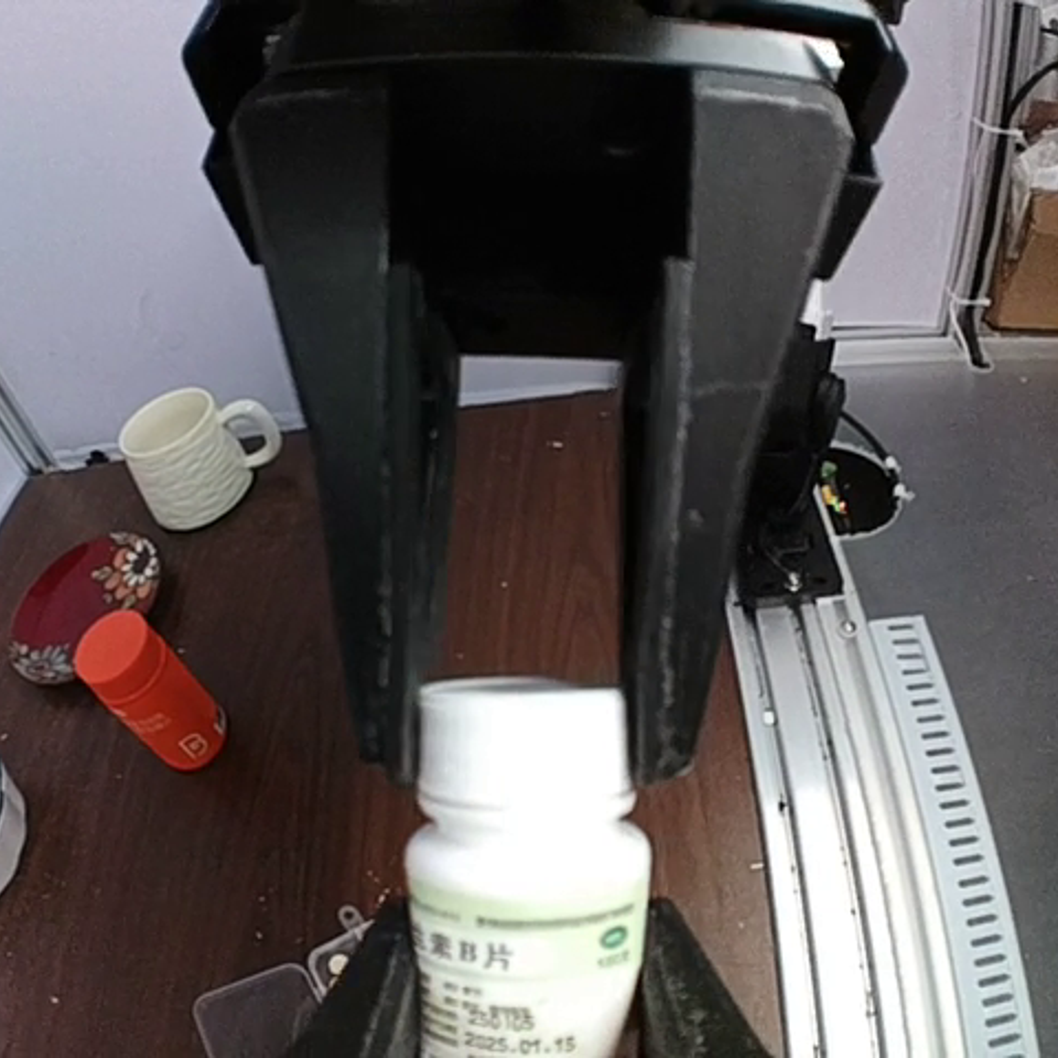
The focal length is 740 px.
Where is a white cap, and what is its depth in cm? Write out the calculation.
Pixel: (508, 743)
Edge pixels: (422, 743), (625, 748)
Span in pixels = sqrt((625 - 422)^2 + (748 - 743)^2) = 203 px
Physical span ≈ 2.2 cm
Distance = focal length * physical span / span in pixels = 740 * 2.2 / 203 = 8.0 cm
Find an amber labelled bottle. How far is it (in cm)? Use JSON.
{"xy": [126, 662], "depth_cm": 36.5}
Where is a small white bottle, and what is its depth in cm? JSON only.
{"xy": [527, 869], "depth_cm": 7.0}
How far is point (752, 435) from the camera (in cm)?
7.3
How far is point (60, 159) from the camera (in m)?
0.516
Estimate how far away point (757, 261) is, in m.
0.070
